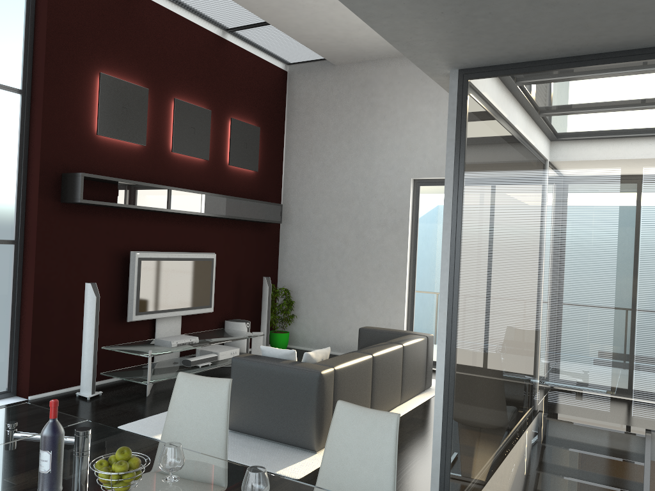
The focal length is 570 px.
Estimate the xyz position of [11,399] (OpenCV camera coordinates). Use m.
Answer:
(-3.12, 1.52, 5.61)

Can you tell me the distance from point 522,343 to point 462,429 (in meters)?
0.60

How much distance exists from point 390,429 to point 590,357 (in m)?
1.20

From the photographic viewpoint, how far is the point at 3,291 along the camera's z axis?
5.58 m

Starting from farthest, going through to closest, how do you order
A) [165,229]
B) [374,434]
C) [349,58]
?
[349,58]
[165,229]
[374,434]

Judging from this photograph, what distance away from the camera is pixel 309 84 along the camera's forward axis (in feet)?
29.9

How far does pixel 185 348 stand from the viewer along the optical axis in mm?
6442

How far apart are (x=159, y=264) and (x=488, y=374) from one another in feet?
15.4

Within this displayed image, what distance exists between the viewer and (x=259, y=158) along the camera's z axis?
28.7ft

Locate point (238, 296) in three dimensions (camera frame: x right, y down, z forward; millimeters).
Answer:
(-1328, 766, 8440)

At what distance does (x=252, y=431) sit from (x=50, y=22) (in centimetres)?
445

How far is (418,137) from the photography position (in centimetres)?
817

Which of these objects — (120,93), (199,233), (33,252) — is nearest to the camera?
(33,252)

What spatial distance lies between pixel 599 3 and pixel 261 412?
3769 millimetres

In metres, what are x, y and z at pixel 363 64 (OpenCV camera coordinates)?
(0.54, -2.76, 8.65)

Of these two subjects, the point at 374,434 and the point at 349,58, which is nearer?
the point at 374,434

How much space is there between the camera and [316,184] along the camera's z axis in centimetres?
900

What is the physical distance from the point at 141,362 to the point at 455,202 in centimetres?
499

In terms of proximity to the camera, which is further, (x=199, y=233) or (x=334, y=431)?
(x=199, y=233)

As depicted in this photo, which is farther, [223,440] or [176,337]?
[176,337]

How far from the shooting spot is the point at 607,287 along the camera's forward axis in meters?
2.84

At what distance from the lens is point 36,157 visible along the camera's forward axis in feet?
18.6

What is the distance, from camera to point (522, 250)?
9.99 ft
